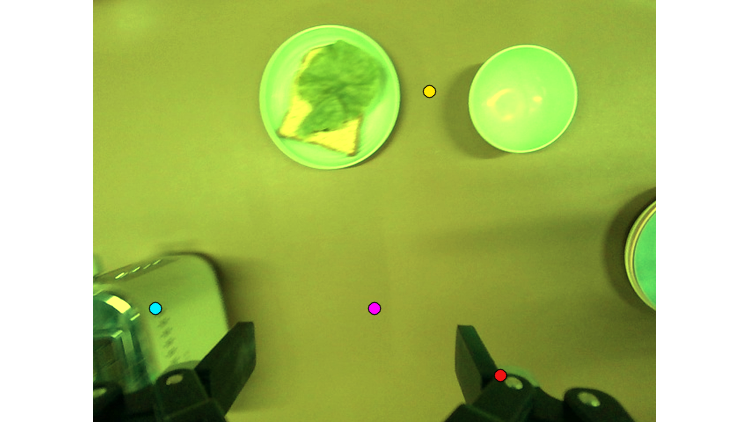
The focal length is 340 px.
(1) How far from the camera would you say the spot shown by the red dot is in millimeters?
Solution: 114 mm
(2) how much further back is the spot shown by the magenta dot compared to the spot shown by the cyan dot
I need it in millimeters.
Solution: 134 mm
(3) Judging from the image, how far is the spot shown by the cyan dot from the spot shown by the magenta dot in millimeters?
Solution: 299 mm
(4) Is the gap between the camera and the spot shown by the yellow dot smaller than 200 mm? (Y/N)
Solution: N
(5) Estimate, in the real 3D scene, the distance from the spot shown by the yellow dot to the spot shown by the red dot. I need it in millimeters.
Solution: 446 mm
